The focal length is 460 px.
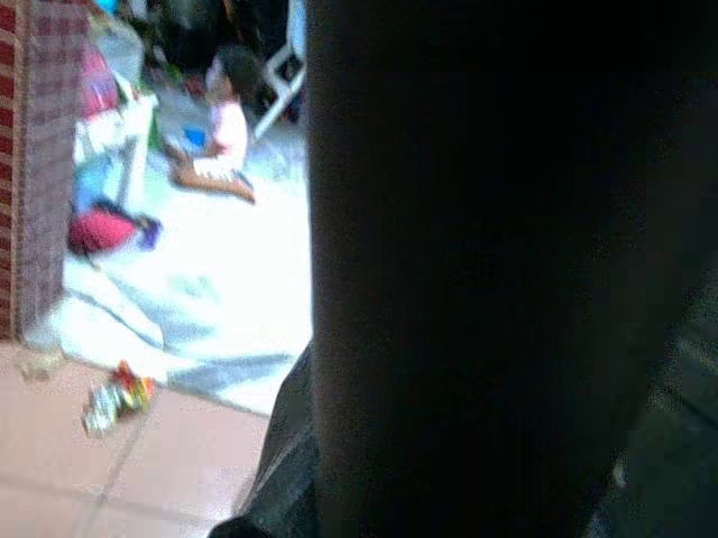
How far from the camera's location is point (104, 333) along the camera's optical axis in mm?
1091

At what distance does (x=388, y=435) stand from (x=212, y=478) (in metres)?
0.97

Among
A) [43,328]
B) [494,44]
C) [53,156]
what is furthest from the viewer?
[43,328]

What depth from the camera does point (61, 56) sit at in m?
0.78

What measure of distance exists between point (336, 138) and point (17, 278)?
1083 millimetres

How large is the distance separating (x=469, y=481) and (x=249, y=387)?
1.12 m

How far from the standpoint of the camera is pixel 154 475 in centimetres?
86.6

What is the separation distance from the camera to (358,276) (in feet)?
0.21

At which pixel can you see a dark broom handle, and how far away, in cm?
(471,269), 5.8 cm

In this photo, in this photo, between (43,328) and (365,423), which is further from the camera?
(43,328)

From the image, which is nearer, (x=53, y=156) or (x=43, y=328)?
(x=53, y=156)

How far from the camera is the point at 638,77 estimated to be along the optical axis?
52 mm

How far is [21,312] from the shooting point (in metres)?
0.96

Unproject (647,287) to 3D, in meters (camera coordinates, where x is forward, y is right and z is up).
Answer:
(0.057, 0.037, -0.003)

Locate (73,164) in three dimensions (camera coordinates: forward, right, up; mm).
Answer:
(954, -595, 206)

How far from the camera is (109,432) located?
35.48 inches

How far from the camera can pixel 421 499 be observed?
7.1 centimetres
